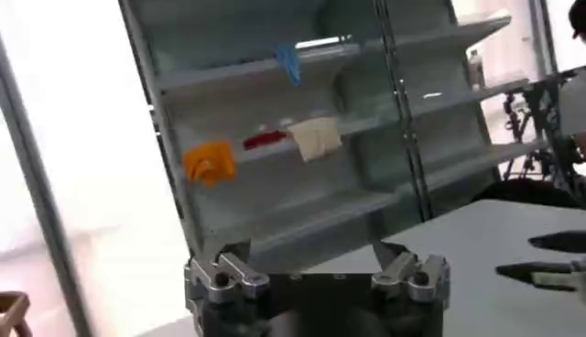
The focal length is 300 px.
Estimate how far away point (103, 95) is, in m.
1.546
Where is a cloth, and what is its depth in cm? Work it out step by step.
Pixel: (316, 134)
Edge pixels: (298, 144), (338, 130)
Span in pixels = √((338 - 298)² + (144 - 130)²) = 42 px
Actual span ≈ 18.7 cm
Depth = focal length · actual span / span in pixels = 300 · 18.7 / 42 = 133.6 cm
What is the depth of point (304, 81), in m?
1.643
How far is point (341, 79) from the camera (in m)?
1.598
